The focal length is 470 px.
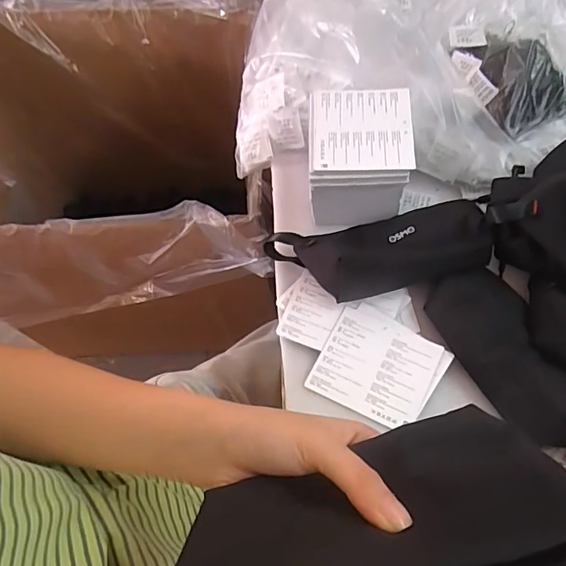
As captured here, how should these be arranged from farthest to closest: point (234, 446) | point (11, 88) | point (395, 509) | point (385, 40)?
point (11, 88)
point (385, 40)
point (234, 446)
point (395, 509)

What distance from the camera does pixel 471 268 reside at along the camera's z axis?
0.445 m

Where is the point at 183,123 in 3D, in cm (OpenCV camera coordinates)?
(-23.3, -37.4, 115.2)

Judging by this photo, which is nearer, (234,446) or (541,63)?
(234,446)

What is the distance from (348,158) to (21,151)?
102.3 centimetres

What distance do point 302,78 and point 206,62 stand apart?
1.860 feet

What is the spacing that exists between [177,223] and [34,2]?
1.944 feet

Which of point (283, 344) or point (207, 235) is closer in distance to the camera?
point (283, 344)

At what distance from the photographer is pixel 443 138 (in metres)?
0.494

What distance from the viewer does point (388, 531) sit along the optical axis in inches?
7.87

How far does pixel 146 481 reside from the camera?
0.358 meters

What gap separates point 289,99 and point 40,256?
0.497 m

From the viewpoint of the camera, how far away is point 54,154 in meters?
1.194

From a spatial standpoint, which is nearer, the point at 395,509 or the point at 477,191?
the point at 395,509

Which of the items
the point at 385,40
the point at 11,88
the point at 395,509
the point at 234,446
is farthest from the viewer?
the point at 11,88

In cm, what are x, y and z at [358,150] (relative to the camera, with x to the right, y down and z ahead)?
(6.9, -12.0, 43.1)

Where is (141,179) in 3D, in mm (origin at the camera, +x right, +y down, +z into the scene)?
(-358, -260, 1242)

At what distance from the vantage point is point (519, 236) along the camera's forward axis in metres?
0.426

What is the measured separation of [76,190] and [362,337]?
103.9 centimetres

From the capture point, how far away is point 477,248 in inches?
16.89

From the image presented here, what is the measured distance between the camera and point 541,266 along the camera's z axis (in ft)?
1.454

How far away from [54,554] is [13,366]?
13.1cm

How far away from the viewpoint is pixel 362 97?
46.0cm
